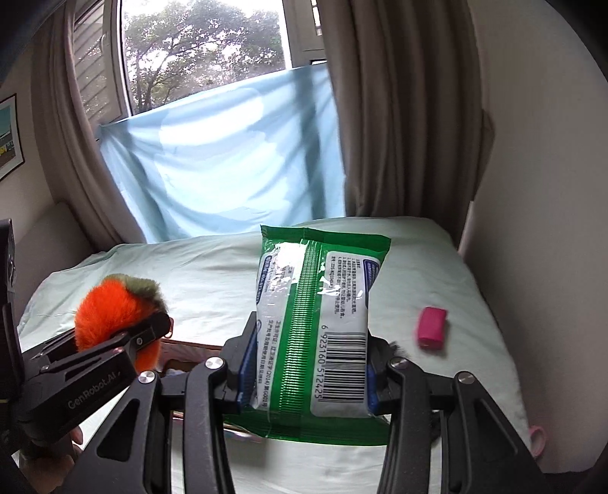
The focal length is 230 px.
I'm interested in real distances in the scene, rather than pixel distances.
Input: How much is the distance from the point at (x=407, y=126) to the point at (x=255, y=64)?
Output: They're about 65.9 centimeters apart.
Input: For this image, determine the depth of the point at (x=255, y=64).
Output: Maybe 70.5 centimeters.
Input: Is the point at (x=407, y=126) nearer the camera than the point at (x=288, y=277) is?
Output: no
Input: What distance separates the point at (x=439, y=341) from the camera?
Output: 43.5 centimeters.
